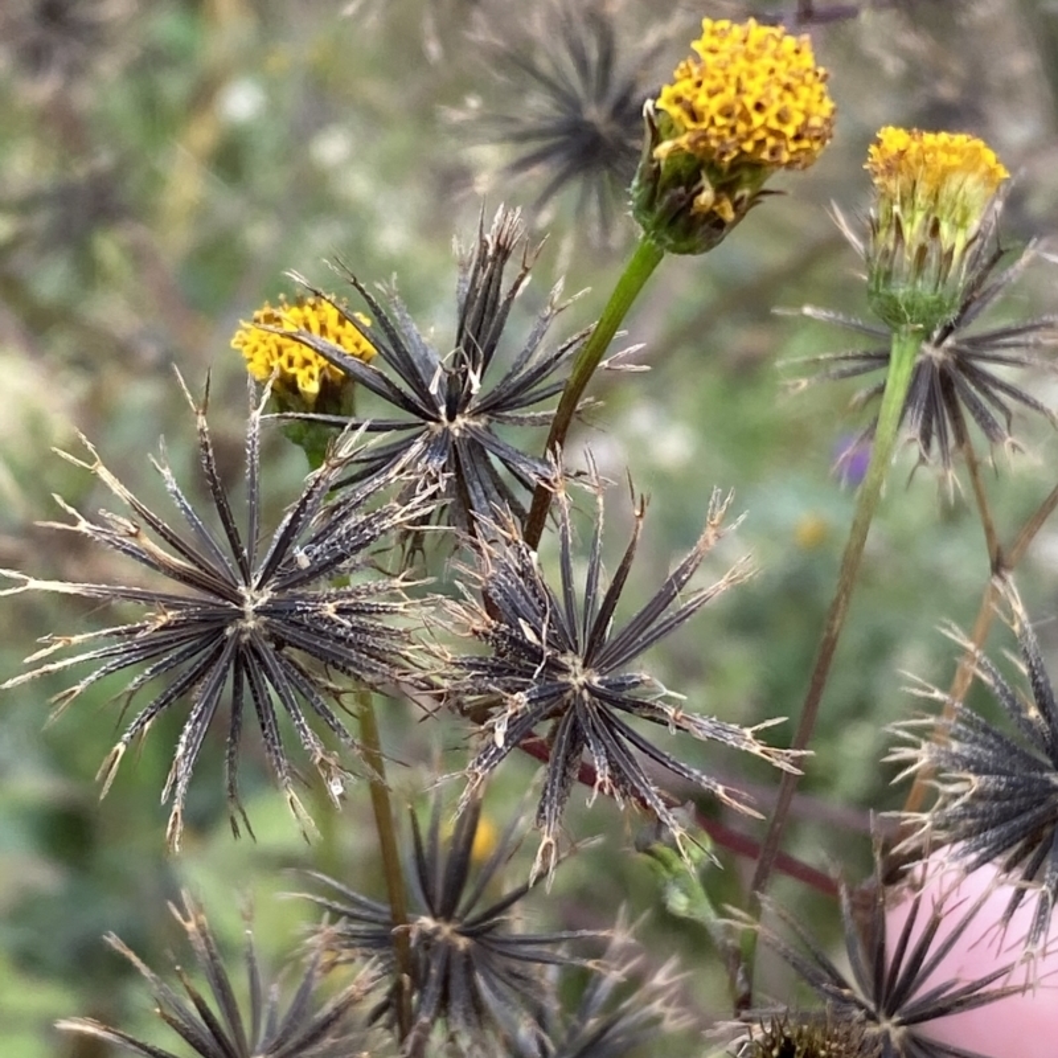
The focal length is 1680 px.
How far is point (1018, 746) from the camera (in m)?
0.08
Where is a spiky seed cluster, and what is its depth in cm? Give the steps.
Pixel: (583, 671)
Edges: (509, 528), (676, 832)
Apparent span = sqrt((676 - 509)^2 + (832 - 528)^2) = 347 px
True span: about 1.6 cm
Depth = focal length * true span / apparent span = 1680 * 1.6 / 347 = 7.7 cm
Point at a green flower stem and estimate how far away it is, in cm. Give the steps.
Pixel: (847, 582)
Edges: (755, 915), (914, 332)
Apparent span = sqrt((914 - 755)^2 + (915 - 332)^2) = 604 px
True span: about 3.0 cm
Depth = focal length * true span / apparent span = 1680 * 3.0 / 604 = 8.3 cm
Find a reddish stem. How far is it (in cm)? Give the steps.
Pixel: (706, 825)
Edges: (521, 741), (836, 889)
Apparent span = sqrt((836 - 521)^2 + (889 - 741)^2) = 348 px
True span: about 1.9 cm
Depth = focal length * true span / apparent span = 1680 * 1.9 / 348 = 9.2 cm
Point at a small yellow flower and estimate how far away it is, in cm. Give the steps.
Pixel: (728, 130)
Edges: (656, 236), (794, 37)
Apparent span = sqrt((794 - 656)^2 + (236 - 37)^2) = 242 px
True span: about 1.1 cm
Depth = focal length * true span / apparent span = 1680 * 1.1 / 242 = 7.6 cm
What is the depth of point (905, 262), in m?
0.09
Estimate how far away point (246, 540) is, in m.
0.08
